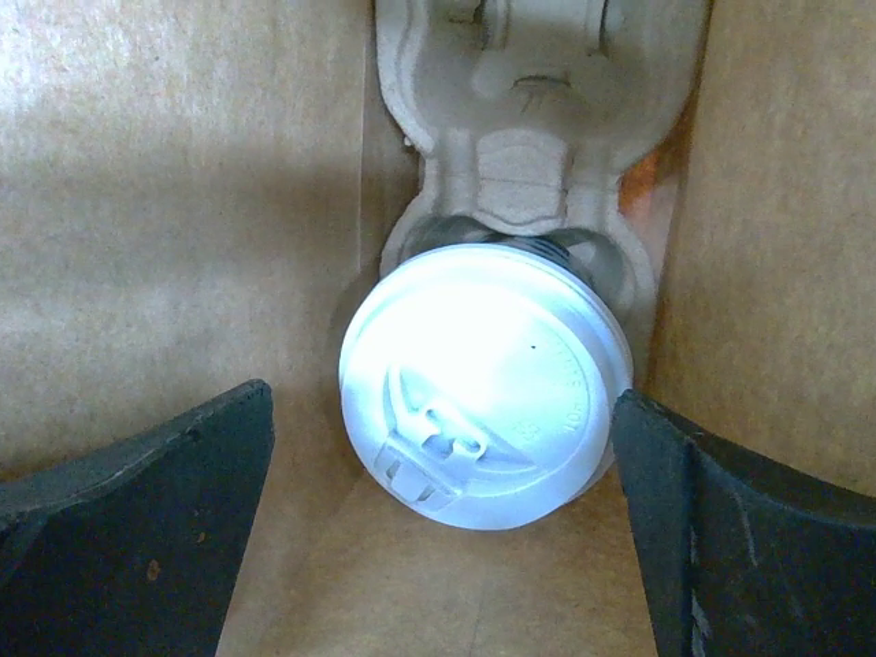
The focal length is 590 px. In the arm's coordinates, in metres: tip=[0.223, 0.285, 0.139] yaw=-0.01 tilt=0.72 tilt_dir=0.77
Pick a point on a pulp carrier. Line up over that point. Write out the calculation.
Pulp carrier: at (534, 151)
Going straight down, the gripper lands at: (390, 353)
Gap right in the picture ≈ 0.069 m
Gap up in the picture ≈ 0.051 m
Picture right, in the arm's axes = (cos(yaw), sin(yaw)) = (cos(-0.01), sin(-0.01)) = (1.000, -0.010)
Picture up, in the arm's axes = (-sin(yaw), cos(yaw)) = (0.010, 1.000)
Move = gap right × picture right + gap up × picture up = 0.069 × (1.000, -0.010) + 0.051 × (0.010, 1.000) = (0.070, 0.050) m
New position = tip + move = (0.223, 0.285) + (0.070, 0.050) = (0.293, 0.335) m
Length of the move = √(0.070² + 0.050²) = 0.086 m
Already lined up (within 0.02 m)? 0.086 ≥ 0.02, so no
